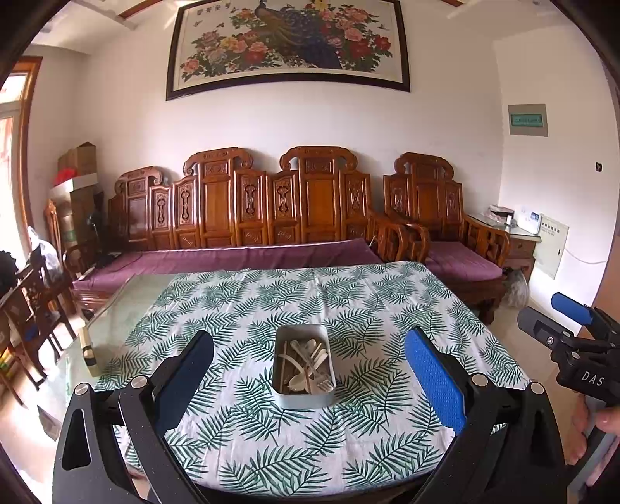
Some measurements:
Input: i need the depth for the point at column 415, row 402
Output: 0.40 metres
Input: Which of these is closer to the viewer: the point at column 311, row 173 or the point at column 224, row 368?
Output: the point at column 224, row 368
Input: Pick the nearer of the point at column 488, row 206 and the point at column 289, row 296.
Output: the point at column 289, row 296
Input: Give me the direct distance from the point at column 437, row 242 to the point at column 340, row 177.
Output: 0.83 metres
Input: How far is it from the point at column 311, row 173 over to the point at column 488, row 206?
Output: 1.62 metres
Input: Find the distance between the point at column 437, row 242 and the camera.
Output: 1.55 metres
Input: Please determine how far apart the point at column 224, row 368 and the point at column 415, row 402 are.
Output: 0.43 metres
